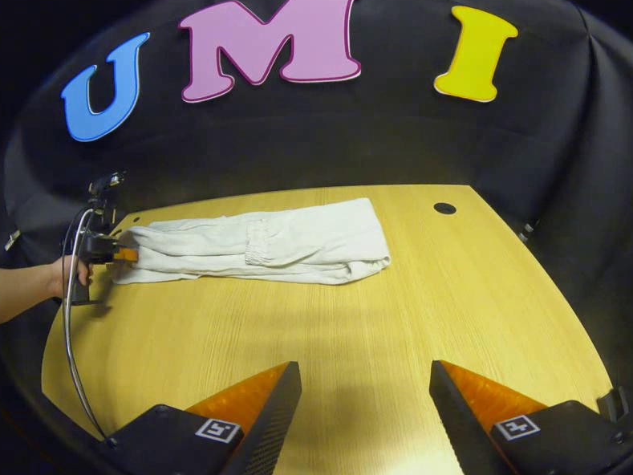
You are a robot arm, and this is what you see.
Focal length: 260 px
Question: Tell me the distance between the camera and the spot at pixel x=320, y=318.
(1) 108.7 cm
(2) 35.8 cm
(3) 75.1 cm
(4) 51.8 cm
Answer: 2

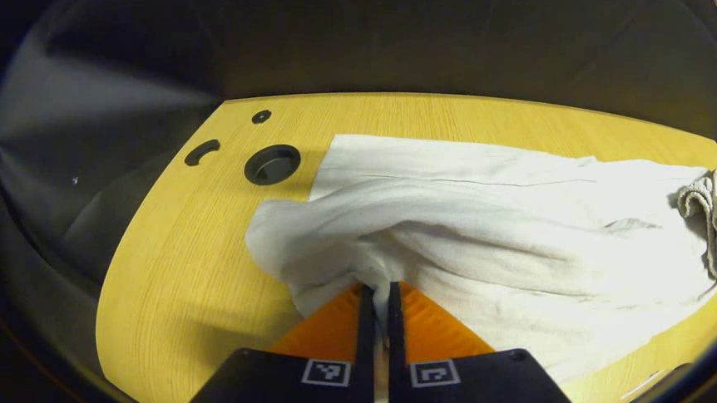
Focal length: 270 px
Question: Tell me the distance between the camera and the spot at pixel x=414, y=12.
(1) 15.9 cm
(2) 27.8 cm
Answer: 1

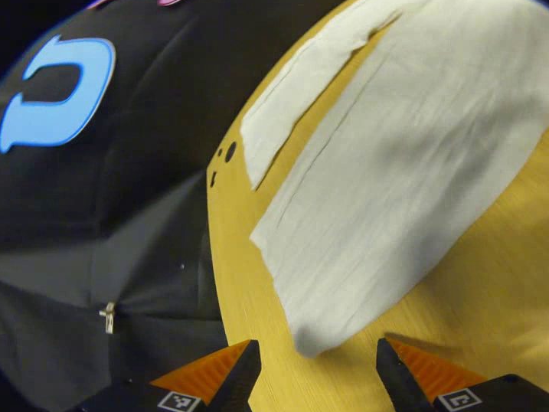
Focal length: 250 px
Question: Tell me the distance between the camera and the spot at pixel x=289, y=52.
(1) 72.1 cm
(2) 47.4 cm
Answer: 2

